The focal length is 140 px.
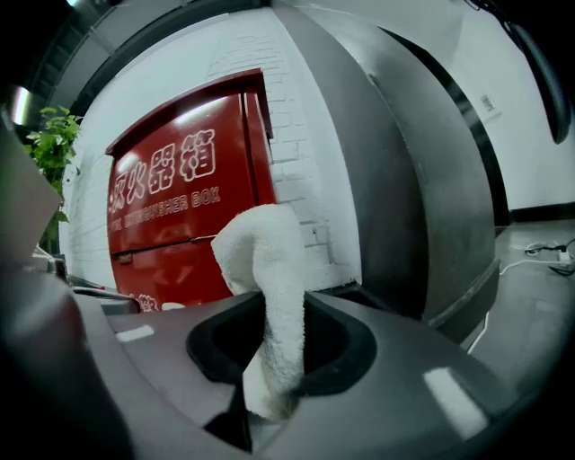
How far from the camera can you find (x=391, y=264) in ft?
0.715

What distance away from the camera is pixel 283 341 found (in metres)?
0.071

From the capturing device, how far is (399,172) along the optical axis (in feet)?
0.556

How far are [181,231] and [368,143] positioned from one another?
346 mm

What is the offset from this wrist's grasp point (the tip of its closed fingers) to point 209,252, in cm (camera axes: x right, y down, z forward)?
(-7.6, -2.2, 2.8)

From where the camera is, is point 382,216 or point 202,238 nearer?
point 202,238

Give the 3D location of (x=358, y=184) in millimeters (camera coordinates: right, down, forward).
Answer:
(179, -96, 303)

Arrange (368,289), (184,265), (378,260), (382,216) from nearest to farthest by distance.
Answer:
1. (184,265)
2. (382,216)
3. (378,260)
4. (368,289)

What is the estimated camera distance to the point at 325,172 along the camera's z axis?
37.6cm

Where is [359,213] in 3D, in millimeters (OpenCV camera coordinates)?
(191, -26, 324)

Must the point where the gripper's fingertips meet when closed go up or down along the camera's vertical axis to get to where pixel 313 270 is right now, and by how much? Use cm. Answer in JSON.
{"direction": "down", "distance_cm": 8.1}

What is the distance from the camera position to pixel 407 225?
0.565 feet

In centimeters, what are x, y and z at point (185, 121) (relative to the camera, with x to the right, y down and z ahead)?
(-14.7, -14.9, 14.2)

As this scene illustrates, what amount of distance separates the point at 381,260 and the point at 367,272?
0.252 feet

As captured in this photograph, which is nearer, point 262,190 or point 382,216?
point 262,190

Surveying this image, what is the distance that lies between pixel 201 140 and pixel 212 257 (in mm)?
144

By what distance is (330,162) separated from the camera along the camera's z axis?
375mm

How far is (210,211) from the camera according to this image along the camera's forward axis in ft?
0.445

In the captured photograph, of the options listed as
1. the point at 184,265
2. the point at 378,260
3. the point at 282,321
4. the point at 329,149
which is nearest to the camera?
the point at 282,321

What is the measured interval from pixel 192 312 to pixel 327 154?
1.459 ft

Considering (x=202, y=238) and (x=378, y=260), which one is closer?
(x=202, y=238)

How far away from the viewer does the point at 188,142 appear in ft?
0.457

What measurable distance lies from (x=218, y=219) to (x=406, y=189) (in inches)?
10.29

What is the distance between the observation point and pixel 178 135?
0.140 meters

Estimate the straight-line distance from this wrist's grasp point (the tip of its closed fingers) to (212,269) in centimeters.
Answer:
7.9

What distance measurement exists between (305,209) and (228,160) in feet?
0.884

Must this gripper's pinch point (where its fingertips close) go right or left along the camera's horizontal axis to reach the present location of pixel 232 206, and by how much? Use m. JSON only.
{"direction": "left", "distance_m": 0.050}
